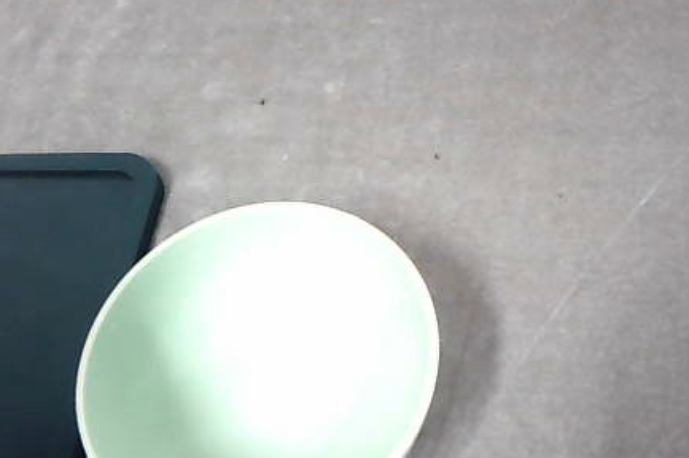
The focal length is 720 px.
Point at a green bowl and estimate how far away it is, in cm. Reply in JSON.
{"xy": [260, 361], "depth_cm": 33.0}
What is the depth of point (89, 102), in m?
0.422
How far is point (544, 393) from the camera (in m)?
0.297
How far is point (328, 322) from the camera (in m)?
0.330
